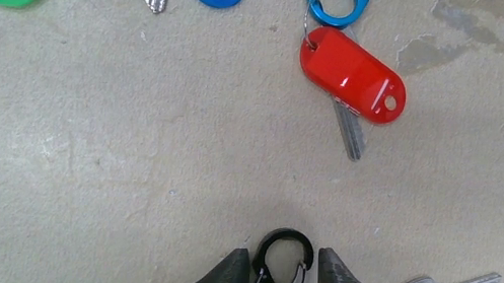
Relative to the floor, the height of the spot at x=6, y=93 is 0 cm.
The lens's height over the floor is 15 cm.
